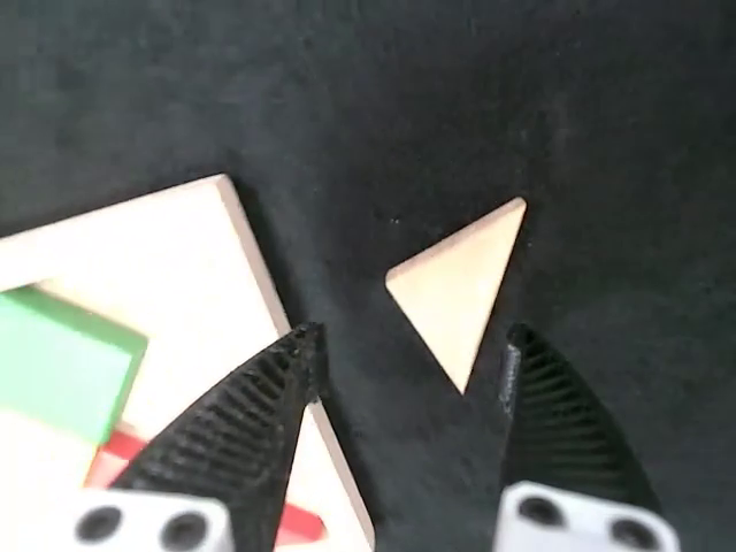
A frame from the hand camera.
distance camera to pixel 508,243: 11.5 cm
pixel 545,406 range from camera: 9.6 cm
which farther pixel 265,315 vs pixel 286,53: Pixel 265,315
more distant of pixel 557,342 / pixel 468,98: Pixel 557,342
